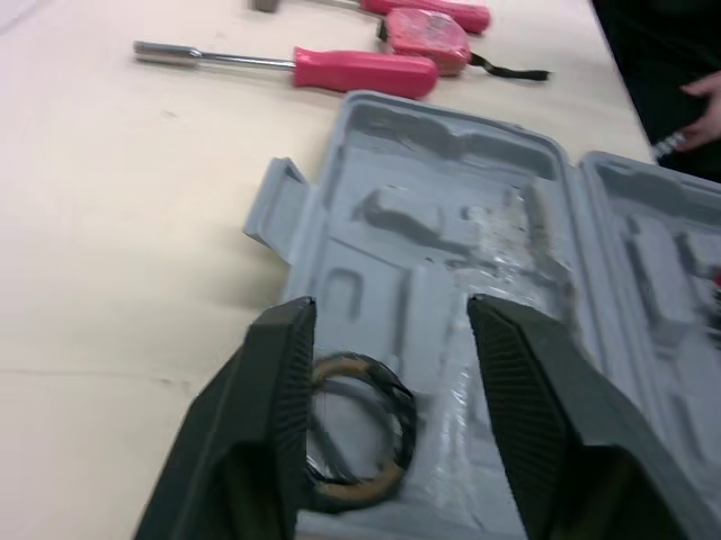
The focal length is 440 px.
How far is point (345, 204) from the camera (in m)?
0.199
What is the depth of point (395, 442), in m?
0.137
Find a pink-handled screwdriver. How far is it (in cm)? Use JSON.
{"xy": [334, 70], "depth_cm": 26.0}
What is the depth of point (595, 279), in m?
0.191
